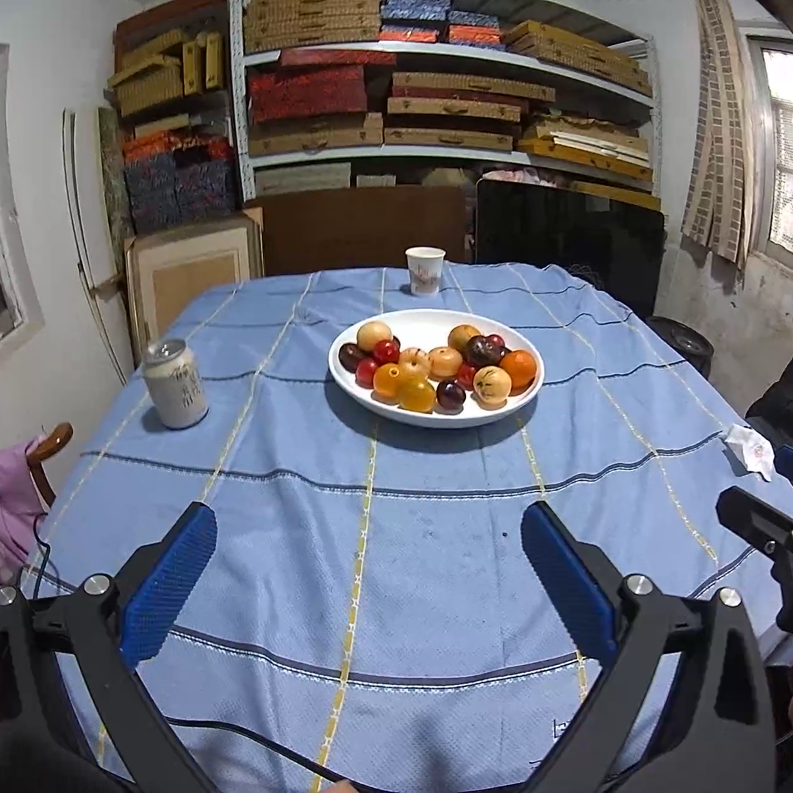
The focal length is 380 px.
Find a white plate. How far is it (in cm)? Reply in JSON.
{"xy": [426, 329], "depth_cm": 52.8}
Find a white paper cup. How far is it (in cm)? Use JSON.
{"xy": [426, 263], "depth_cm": 63.5}
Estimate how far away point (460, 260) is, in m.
1.450
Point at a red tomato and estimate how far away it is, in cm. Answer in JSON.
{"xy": [368, 367], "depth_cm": 42.0}
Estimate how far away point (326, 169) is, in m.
1.298
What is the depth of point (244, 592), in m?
0.237
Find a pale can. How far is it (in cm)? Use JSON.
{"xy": [171, 376], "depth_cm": 35.7}
